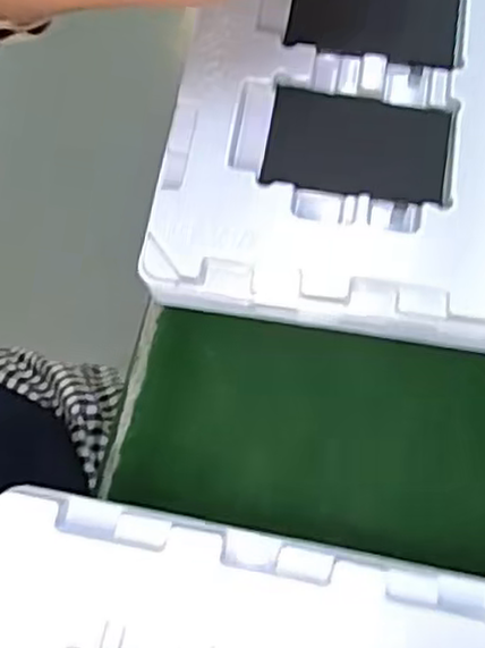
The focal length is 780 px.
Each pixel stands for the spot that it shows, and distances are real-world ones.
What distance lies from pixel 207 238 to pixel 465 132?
12.5 cm

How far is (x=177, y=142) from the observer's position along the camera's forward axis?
1.128ft

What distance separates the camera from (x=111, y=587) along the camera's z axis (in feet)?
0.987

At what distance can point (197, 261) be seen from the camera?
325mm

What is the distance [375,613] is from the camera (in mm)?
291

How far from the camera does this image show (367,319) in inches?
13.39

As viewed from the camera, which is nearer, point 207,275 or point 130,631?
point 130,631

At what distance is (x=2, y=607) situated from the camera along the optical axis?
0.989 ft

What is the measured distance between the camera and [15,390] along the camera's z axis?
493 mm

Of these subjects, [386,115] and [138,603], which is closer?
[138,603]

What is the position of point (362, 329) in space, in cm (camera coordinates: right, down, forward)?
(5.5, 0.2, 35.3)

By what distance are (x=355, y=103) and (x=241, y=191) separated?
0.069 meters

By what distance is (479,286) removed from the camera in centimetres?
31.7

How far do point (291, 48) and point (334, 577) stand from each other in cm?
22.5

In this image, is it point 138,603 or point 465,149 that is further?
point 465,149

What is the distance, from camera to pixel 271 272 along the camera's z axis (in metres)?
0.327

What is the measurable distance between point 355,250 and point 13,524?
16.6 cm

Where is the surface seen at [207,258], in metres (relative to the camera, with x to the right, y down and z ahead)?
(-0.014, -0.028, 0.326)

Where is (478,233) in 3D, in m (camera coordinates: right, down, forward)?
(0.101, -0.039, 0.324)

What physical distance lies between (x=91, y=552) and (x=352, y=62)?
0.235 meters
